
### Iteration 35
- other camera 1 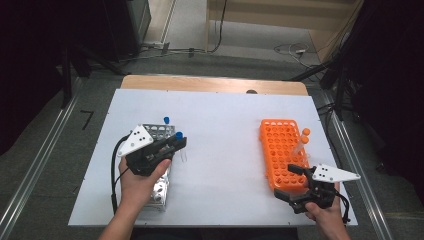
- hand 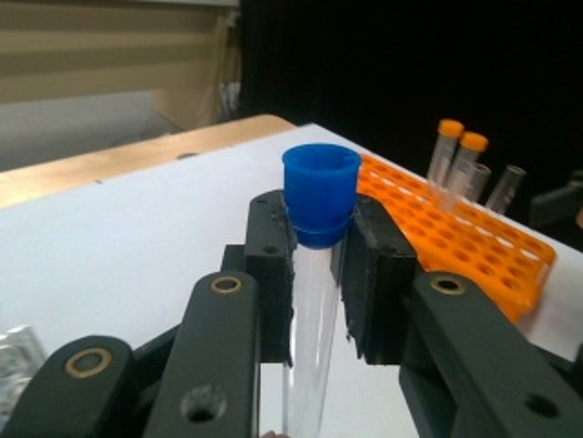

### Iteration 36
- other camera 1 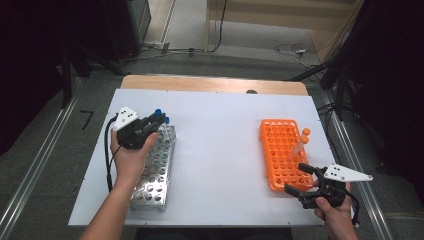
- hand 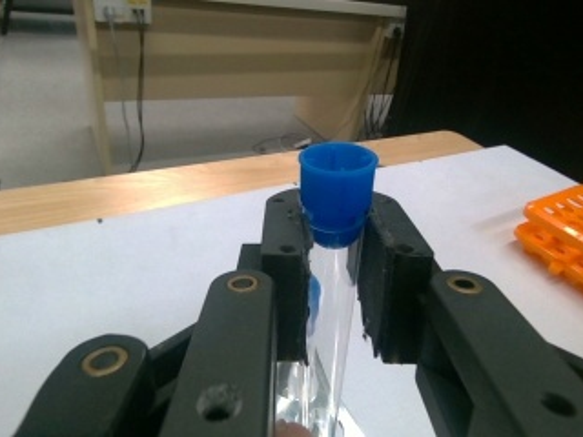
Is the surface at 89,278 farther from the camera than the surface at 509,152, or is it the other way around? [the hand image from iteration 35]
That's the surface at 509,152.
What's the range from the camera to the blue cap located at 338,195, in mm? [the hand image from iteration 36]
Around 93 mm.
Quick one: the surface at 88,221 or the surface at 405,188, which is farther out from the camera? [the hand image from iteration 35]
It would be the surface at 405,188.
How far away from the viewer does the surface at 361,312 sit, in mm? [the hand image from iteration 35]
That's 87 mm.
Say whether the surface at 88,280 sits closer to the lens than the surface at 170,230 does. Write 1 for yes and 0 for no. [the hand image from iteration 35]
1
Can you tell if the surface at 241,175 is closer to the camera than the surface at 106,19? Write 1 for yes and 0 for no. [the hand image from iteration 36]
1
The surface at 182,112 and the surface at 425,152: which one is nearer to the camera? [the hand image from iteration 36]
The surface at 425,152, by the look of it.
